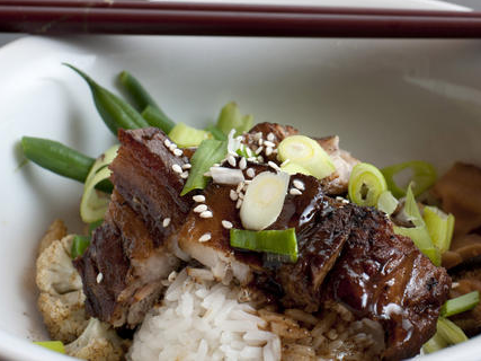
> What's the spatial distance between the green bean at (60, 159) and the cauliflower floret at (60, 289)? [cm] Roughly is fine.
About 3 cm, straight-line.
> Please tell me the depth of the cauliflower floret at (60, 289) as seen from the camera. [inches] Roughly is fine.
13 in.
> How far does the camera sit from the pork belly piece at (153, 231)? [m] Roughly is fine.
0.30 m from the camera.
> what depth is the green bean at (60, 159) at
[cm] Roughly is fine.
The depth is 33 cm.
